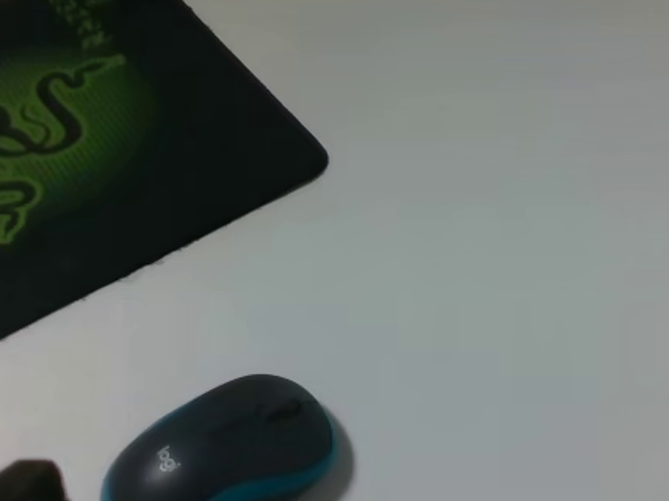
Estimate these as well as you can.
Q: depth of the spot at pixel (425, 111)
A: The depth is 54.2 centimetres.
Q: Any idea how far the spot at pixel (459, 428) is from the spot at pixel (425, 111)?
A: It comes to 20.7 centimetres.
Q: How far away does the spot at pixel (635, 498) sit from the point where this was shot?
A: It's about 37.6 centimetres away.
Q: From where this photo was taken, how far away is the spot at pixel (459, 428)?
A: The camera is 40.8 centimetres from the spot at pixel (459, 428).
